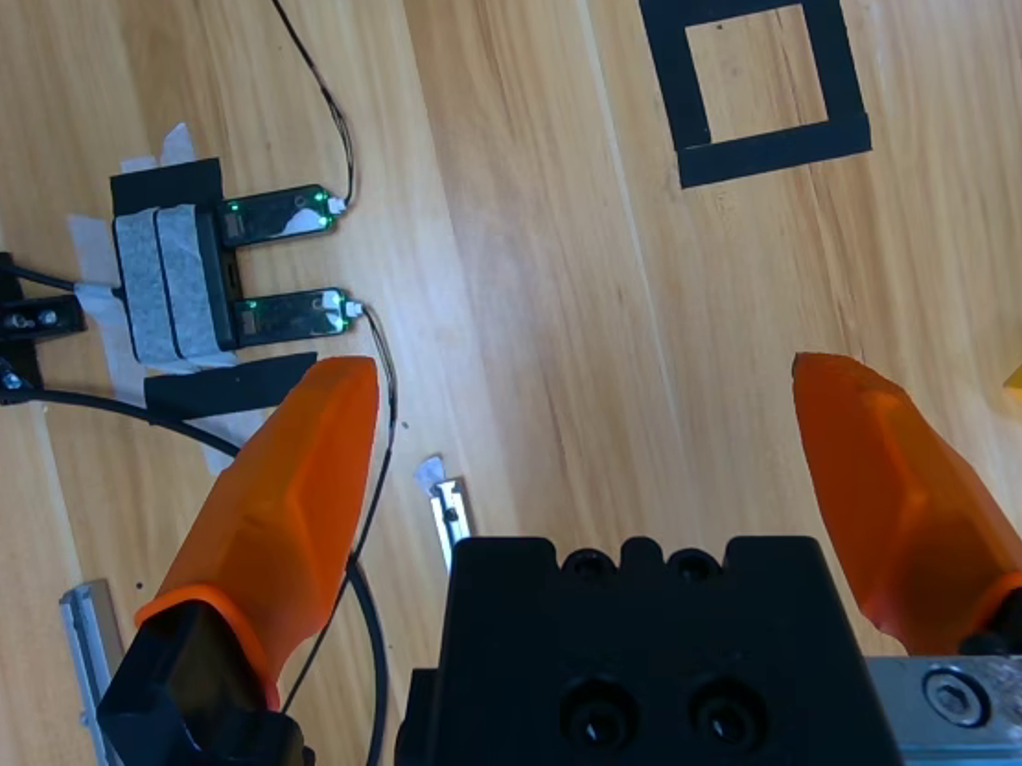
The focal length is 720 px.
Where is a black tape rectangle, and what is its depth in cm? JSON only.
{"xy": [258, 383], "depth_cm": 36.6}
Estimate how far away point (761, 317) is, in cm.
37.4
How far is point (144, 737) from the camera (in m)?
0.074
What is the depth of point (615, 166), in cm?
37.1
